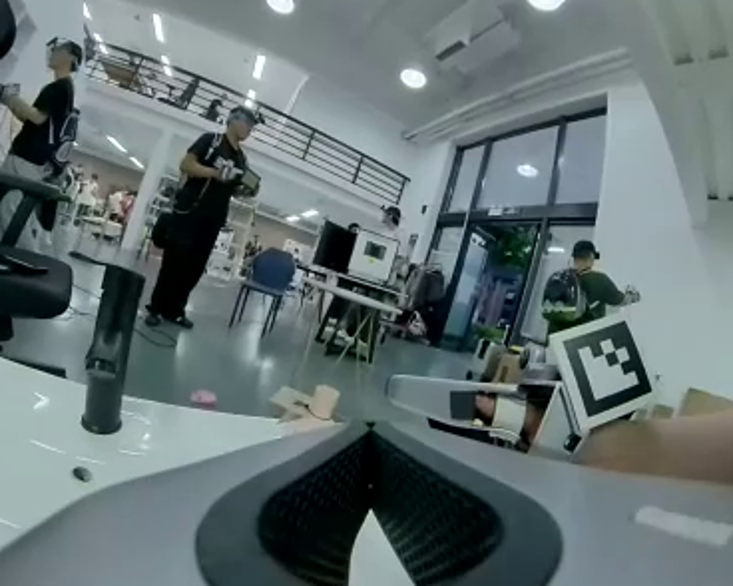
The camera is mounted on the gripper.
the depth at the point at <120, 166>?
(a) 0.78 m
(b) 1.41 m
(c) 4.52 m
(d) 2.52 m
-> c
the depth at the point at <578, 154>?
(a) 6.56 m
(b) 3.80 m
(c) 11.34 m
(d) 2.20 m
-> b
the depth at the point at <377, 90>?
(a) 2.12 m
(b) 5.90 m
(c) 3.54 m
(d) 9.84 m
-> b
